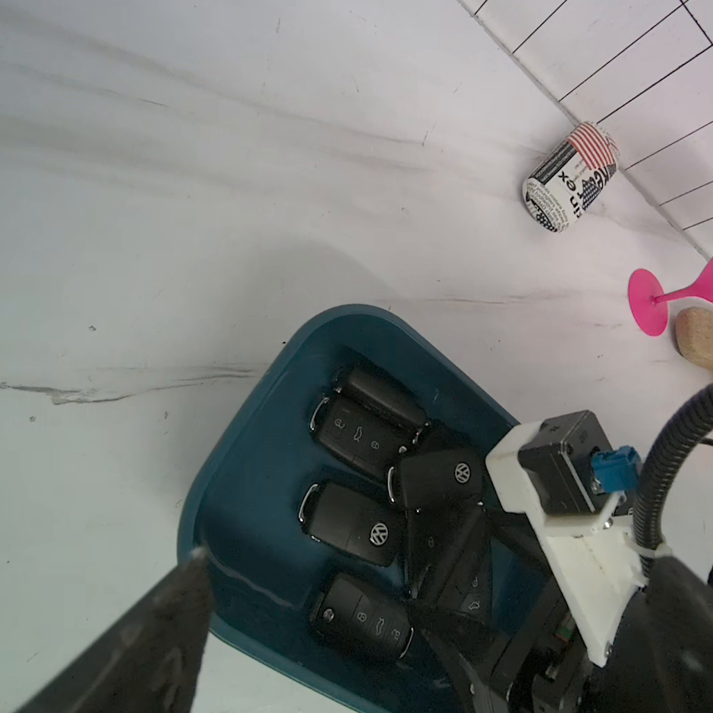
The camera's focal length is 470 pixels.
Question: Tell me the distance from the viewpoint to the dark rounded car key at pixel (435, 478). Roughly is fine. Spell it out.
Answer: Twelve inches

Question: Tell me which way, left or right, the TCP should go for the dark rounded car key at pixel (435, 478).
Answer: Right

